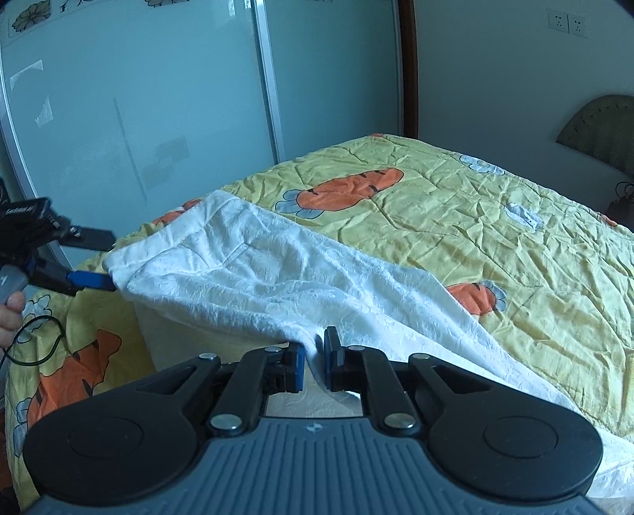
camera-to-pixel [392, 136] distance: 667 mm
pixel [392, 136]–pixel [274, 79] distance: 430 mm
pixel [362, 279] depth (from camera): 279 mm
